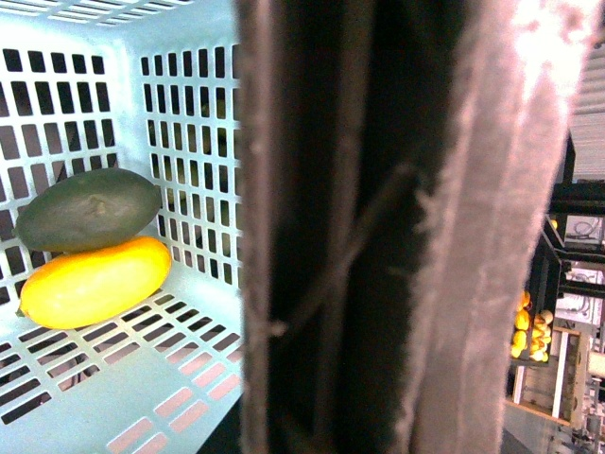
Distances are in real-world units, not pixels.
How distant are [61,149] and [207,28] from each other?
14.4cm

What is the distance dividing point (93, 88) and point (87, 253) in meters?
0.128

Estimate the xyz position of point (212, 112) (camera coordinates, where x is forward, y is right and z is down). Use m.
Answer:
(0.271, -0.065, -0.087)

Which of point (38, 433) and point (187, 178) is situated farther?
point (187, 178)

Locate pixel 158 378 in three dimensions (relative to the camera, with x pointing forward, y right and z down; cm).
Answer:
(25.3, -9.7, 9.9)

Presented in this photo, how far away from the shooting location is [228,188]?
0.285 meters

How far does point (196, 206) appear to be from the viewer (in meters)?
0.307

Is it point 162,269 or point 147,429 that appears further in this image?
point 162,269

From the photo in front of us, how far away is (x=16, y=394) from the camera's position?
0.801ft

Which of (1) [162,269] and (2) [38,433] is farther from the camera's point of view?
(1) [162,269]

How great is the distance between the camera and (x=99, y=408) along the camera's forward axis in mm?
232

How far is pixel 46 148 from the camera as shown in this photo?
261 millimetres

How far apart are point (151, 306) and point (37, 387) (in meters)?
0.098

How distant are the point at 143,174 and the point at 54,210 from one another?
0.085 metres

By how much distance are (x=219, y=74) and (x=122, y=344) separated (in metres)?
0.209

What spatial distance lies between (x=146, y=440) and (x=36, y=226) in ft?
0.516

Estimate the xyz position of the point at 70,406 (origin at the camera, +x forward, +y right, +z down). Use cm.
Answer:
(23.3, -14.4, 10.8)

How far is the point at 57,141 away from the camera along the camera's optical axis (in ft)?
0.919

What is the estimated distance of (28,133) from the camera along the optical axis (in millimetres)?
265

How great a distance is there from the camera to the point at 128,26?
0.269m

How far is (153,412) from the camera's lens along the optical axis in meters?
0.228
